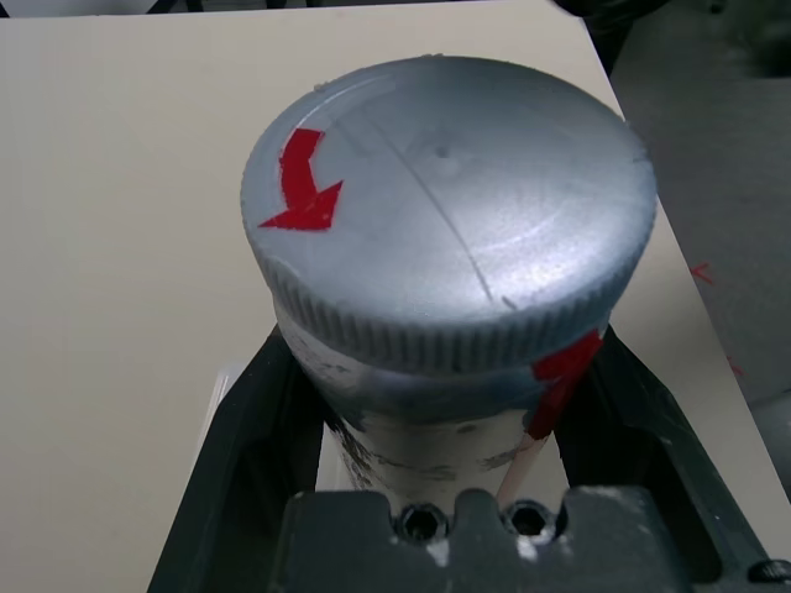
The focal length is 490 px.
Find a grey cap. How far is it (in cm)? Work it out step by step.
Position in the image: (449, 210)
Edges: (242, 214), (653, 214)
Span in the image = 653 - 242 = 411 px
Physical span ~ 5.7 cm
Depth = focal length * physical span / span in the image = 490 * 5.7 / 411 = 6.8 cm
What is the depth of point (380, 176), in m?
0.07
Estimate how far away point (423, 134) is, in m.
0.07
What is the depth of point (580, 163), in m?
0.07
